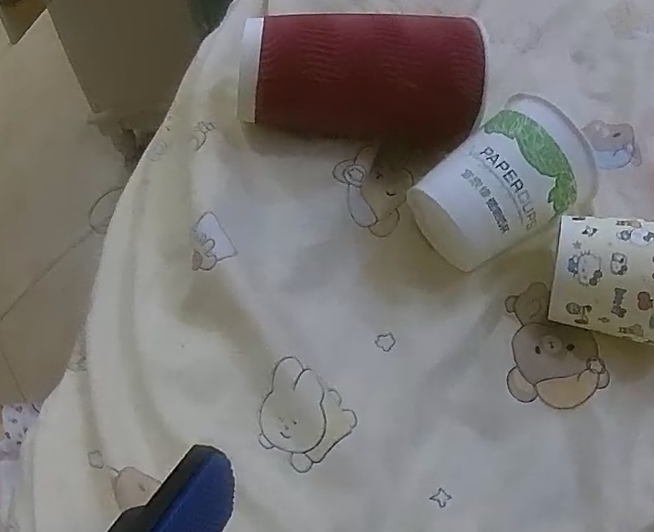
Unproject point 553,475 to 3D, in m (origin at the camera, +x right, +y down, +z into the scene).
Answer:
(0.094, 0.090, 0.198)

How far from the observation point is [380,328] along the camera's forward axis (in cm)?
25.4

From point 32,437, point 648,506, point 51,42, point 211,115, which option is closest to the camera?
point 648,506

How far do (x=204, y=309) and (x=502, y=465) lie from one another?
149 millimetres

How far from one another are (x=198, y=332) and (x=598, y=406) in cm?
18.9

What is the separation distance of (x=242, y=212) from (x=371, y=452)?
130 millimetres

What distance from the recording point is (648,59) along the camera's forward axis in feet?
1.190

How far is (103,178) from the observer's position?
1.052 m

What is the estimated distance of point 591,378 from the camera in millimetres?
225

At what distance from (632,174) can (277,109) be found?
22.5cm

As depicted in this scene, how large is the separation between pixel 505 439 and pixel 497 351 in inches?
1.77

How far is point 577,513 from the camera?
183 millimetres

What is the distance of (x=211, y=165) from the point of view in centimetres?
26.6

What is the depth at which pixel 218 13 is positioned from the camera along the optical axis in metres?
0.522

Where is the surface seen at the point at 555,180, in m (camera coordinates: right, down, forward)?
(0.110, -0.043, 0.238)

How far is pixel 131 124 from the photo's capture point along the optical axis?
0.977 m

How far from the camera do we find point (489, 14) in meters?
0.399

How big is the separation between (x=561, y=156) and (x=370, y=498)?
18.2 centimetres

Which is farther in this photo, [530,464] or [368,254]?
[368,254]

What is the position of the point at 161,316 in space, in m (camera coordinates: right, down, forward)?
(-0.082, 0.023, 0.248)

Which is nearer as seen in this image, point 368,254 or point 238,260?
point 238,260

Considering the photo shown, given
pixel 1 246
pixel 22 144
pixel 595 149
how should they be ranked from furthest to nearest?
1. pixel 22 144
2. pixel 1 246
3. pixel 595 149
